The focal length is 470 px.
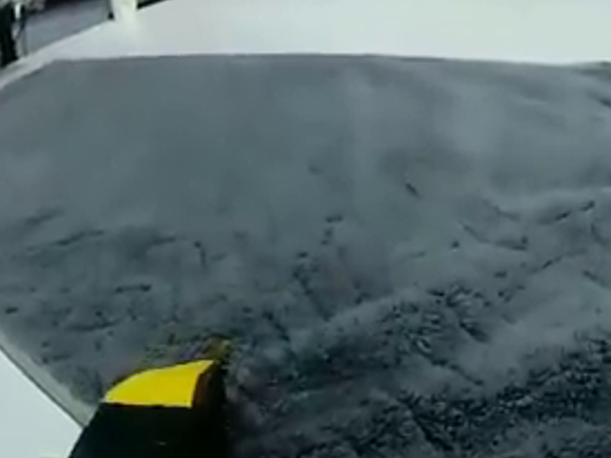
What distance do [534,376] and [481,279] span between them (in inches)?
1.70

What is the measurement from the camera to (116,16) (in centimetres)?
91.8

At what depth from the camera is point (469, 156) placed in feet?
0.697

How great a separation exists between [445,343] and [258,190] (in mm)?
121

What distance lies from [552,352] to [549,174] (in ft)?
0.341

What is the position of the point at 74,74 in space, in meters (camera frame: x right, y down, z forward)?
(-0.297, -0.169, 0.510)

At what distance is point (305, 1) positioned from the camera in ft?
2.321

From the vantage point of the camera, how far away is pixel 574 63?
1.054 ft

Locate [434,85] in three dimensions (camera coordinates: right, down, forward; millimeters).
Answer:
(85, -97, 298)

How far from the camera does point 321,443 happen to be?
0.363 feet

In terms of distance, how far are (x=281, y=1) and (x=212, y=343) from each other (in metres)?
0.745

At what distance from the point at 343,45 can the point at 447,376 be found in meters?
0.377

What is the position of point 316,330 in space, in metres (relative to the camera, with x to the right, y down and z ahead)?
(0.002, 0.031, 0.142)

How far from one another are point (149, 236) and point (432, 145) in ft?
0.472

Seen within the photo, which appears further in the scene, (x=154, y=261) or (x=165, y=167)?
(x=165, y=167)

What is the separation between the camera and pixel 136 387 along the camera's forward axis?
10.3cm

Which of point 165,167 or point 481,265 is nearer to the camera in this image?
point 481,265

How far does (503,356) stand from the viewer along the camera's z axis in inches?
4.65

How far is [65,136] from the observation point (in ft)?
1.087

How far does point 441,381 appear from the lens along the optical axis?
0.383 feet

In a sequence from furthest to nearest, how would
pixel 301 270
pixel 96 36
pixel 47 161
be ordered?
pixel 96 36 > pixel 47 161 > pixel 301 270

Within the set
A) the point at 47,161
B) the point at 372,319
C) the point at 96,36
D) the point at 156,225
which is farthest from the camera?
the point at 96,36

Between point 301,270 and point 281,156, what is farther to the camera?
point 281,156
